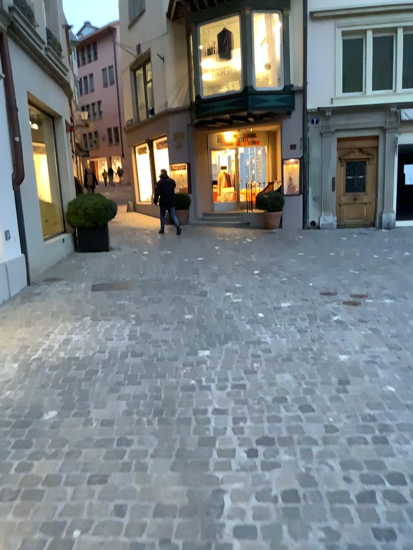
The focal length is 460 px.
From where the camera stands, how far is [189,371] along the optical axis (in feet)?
10.4

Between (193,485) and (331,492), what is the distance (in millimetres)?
583

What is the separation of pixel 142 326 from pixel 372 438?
92.8 inches

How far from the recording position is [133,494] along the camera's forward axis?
1930 millimetres

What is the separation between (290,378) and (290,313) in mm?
1522

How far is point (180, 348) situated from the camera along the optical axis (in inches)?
142

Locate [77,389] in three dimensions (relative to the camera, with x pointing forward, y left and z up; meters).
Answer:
(2.92, 0.82, -0.77)

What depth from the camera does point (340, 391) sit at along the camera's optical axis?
2811mm

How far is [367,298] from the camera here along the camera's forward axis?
492 centimetres

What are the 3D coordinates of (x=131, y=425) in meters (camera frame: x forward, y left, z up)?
(2.47, 0.40, -0.85)

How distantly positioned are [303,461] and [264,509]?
372 millimetres

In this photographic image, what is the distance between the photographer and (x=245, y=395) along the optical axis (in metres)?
2.79

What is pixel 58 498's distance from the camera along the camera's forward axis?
1.91 meters

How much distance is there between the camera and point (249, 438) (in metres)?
2.33

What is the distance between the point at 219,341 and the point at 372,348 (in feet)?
3.92

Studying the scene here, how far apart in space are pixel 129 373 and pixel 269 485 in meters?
1.43

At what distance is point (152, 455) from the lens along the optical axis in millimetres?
2201

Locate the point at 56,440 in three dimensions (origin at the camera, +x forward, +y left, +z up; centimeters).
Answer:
(234, 77, -88)
